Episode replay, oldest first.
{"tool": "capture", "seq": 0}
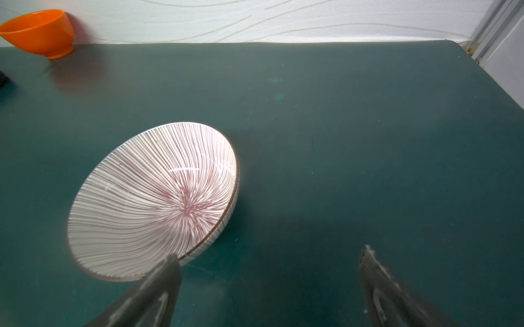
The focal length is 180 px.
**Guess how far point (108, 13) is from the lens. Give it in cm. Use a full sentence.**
The camera is separated from point (108, 13) by 40.4 cm.

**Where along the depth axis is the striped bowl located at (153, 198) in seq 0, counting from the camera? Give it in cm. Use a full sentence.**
Judging by eye, the striped bowl located at (153, 198) in seq 0 is 18.1 cm from the camera.

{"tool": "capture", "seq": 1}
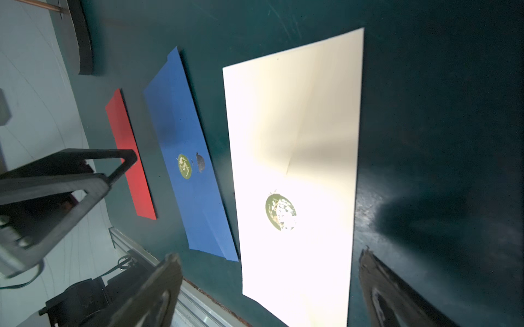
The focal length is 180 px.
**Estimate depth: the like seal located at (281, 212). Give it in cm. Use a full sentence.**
In this image, the depth of the like seal located at (281, 212) is roughly 15.1 cm.

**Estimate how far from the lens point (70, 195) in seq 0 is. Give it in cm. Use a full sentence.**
Point (70, 195) in seq 0 has a depth from the camera of 19.8 cm.

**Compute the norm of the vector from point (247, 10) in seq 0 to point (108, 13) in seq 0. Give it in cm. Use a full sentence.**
As the crow flies, point (247, 10) in seq 0 to point (108, 13) in seq 0 is 31.4 cm.

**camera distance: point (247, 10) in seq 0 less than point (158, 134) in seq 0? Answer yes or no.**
no

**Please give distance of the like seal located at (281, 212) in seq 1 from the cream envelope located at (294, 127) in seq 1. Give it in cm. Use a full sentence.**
The straight-line distance between the like seal located at (281, 212) in seq 1 and the cream envelope located at (294, 127) in seq 1 is 6.6 cm.

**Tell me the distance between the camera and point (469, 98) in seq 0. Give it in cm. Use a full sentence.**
Along the camera's viewing axis, point (469, 98) in seq 0 is 24.7 cm out.

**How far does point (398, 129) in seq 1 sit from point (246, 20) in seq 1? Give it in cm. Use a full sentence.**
Measured in 3D, the distance from point (246, 20) in seq 1 to point (398, 129) in seq 1 is 12.2 cm.

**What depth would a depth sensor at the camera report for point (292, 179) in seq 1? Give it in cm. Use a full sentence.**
Looking through the camera, point (292, 179) in seq 1 is about 13.8 cm away.

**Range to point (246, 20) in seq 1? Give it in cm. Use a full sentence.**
From the lens, point (246, 20) in seq 1 is about 13.5 cm away.

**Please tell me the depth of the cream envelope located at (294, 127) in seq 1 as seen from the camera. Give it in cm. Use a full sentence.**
The cream envelope located at (294, 127) in seq 1 has a depth from the camera of 12.8 cm.

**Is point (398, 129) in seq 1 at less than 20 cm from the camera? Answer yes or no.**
yes

